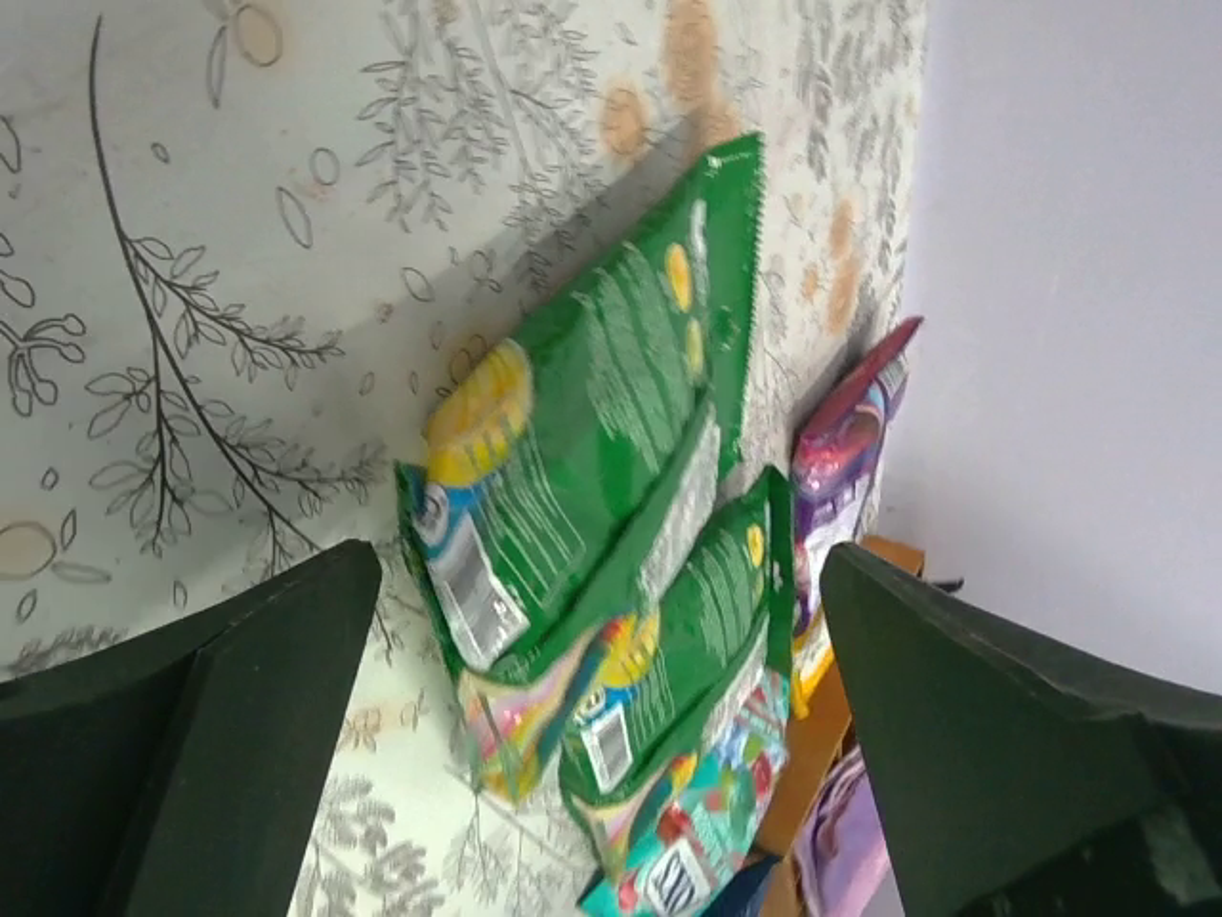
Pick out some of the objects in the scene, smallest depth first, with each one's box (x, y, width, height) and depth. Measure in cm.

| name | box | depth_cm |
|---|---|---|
| green snack bag | [414, 138, 346, 534] | 16.7 |
| green snack bag | [399, 394, 321, 406] | 18.3 |
| green snack bag | [706, 134, 58, 347] | 22.9 |
| green snack bag | [559, 468, 235, 409] | 28.0 |
| green snack bag | [580, 669, 210, 248] | 38.9 |
| purple plastic package | [790, 317, 132, 361] | 39.1 |
| brown cardboard box | [756, 537, 168, 380] | 50.8 |
| purple plastic package | [794, 747, 96, 170] | 54.7 |

